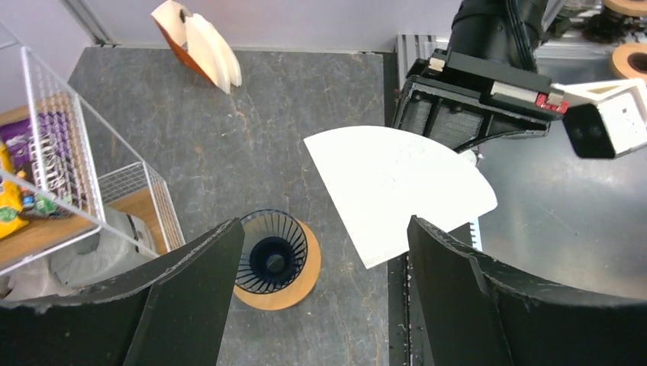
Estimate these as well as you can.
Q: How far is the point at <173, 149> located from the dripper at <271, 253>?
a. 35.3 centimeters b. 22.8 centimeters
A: a. 35.3 centimeters
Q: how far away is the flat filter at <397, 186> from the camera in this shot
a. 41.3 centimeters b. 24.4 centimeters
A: b. 24.4 centimeters
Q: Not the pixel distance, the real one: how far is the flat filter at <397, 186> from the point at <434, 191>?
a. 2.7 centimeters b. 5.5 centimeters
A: a. 2.7 centimeters
